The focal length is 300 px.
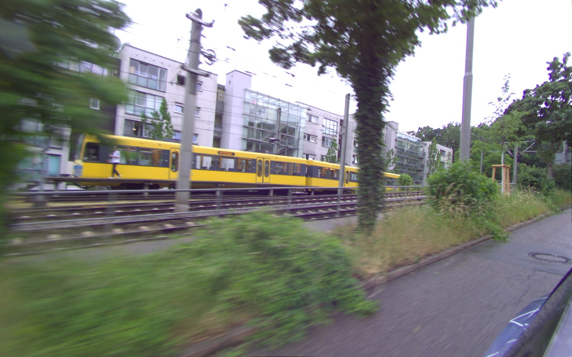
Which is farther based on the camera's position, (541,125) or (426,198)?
(541,125)

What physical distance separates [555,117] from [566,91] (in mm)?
1453

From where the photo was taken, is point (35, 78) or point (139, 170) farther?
point (139, 170)

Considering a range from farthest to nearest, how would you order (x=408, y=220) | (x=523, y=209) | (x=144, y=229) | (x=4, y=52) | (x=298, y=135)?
(x=298, y=135) → (x=523, y=209) → (x=144, y=229) → (x=408, y=220) → (x=4, y=52)

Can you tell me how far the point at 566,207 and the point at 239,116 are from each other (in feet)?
91.8

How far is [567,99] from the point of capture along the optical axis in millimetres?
18641

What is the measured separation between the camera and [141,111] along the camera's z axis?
90.9 feet

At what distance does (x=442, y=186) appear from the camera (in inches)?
348

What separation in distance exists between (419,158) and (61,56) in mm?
74458

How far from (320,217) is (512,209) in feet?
22.0

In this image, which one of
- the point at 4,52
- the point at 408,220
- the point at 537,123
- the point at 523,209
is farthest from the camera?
the point at 537,123

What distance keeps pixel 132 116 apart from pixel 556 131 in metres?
32.0

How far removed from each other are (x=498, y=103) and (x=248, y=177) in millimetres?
17031

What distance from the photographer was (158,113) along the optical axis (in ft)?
94.3

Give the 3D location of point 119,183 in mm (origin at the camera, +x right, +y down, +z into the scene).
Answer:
(-10047, 481, 18238)

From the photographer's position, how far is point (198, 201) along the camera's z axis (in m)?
13.9

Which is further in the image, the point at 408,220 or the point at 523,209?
the point at 523,209

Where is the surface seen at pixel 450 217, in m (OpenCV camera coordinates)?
(3.89, 0.94, 6.84)

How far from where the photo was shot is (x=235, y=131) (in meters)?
33.3

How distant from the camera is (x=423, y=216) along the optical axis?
7.08m

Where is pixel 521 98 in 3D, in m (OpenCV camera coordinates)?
(15.34, -4.72, 18.93)

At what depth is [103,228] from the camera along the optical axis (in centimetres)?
768

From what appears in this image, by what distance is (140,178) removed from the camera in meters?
17.9
